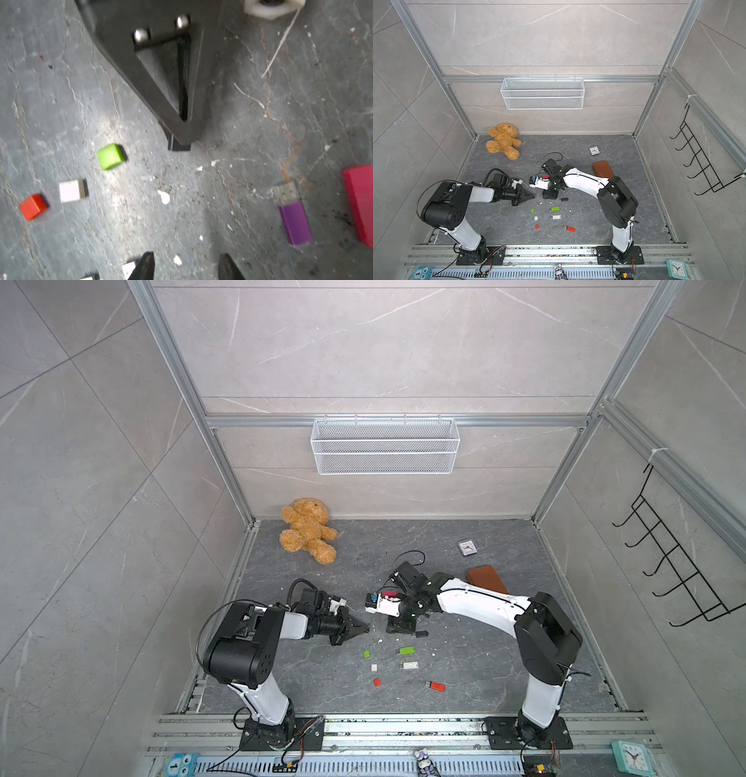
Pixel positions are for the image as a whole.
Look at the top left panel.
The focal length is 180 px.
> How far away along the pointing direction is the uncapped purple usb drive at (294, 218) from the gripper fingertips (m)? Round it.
0.05 meters.
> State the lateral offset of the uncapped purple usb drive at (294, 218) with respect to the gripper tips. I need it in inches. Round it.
Right by 3 inches.
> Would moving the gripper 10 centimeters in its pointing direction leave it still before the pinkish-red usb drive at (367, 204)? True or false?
False.
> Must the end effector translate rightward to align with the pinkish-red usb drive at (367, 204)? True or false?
True.
